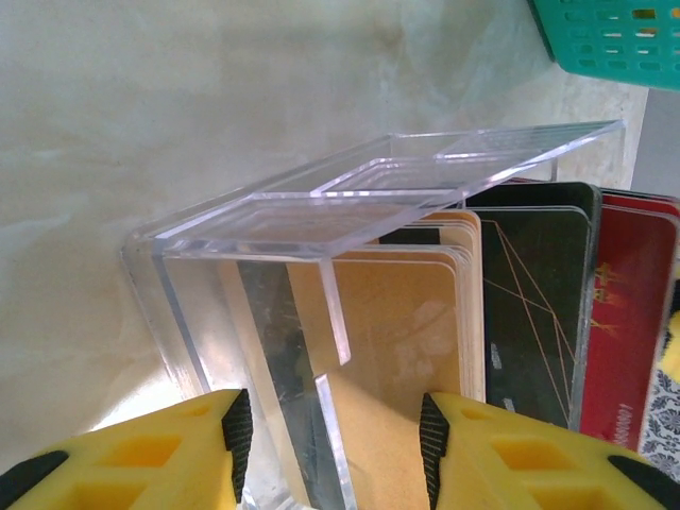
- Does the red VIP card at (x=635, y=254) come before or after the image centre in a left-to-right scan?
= after
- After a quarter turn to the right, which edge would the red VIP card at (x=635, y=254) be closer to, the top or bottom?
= bottom
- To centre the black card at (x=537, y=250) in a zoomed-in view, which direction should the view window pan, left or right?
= right
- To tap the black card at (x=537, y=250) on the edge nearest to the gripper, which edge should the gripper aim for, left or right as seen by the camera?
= left
